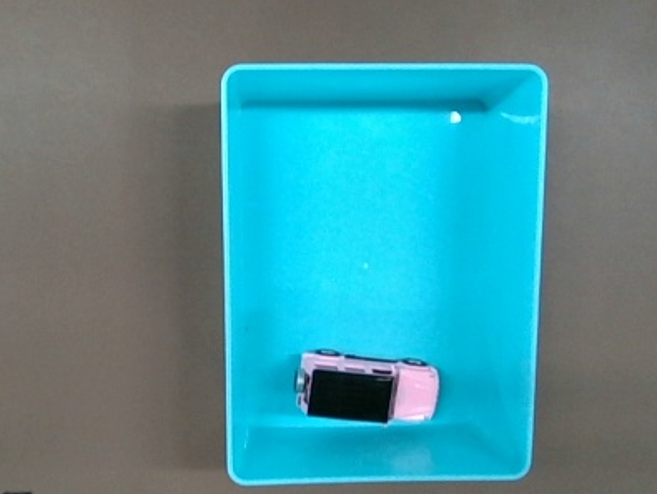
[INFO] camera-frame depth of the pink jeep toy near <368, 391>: 55 cm
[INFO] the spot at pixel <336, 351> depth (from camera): 59 cm
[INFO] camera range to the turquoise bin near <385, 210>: 59 cm
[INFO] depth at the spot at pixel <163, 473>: 59 cm
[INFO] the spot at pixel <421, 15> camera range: 58 cm
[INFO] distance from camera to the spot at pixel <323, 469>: 51 cm
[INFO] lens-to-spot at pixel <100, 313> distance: 57 cm
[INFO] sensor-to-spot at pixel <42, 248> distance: 56 cm
